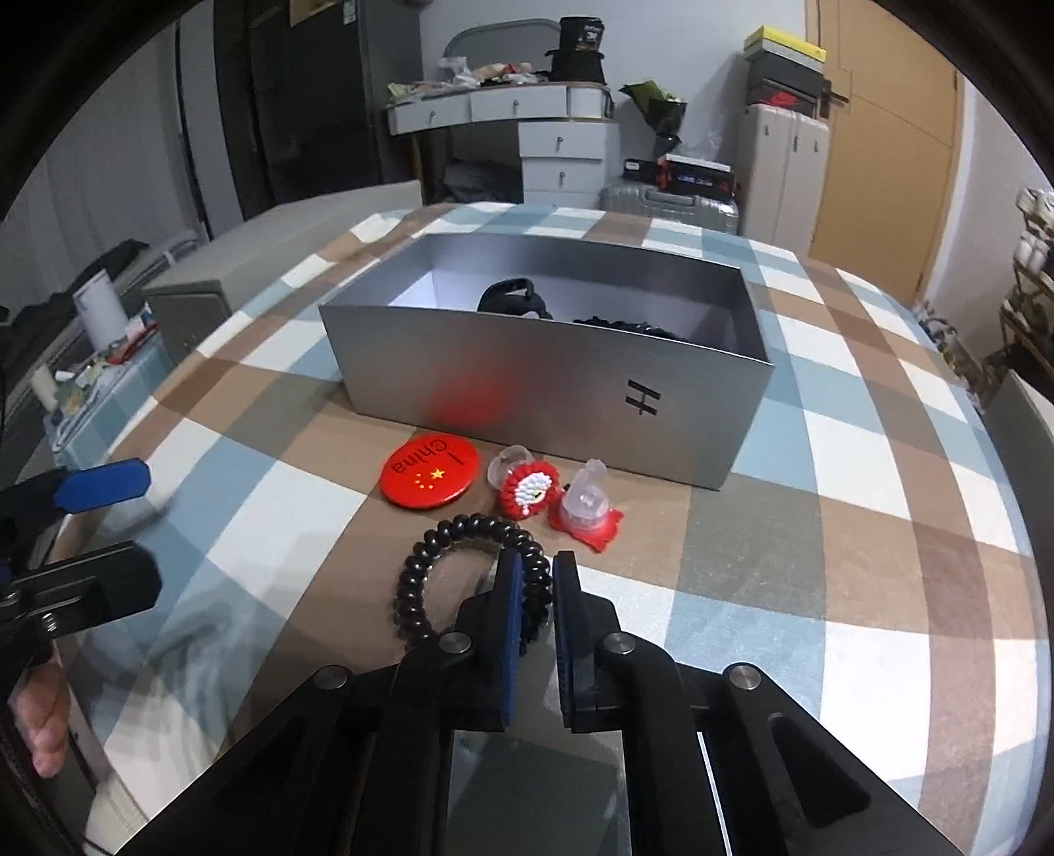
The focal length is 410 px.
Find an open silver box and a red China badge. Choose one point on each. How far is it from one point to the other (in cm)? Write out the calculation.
Open silver box: pixel (547, 389), depth ≈ 14.7 cm
Red China badge: pixel (432, 471), depth ≈ 16.0 cm
Offset in the image plane ≈ 5.5 cm
Depth offset = 16.0 - 14.7 = 1.3 cm
Total distance = √(offset in the image plane² + depth offset²) = √(5.5² + 1.3²) = 5.7 cm
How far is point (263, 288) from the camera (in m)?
0.338
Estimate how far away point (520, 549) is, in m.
0.134
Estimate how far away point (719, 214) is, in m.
1.029
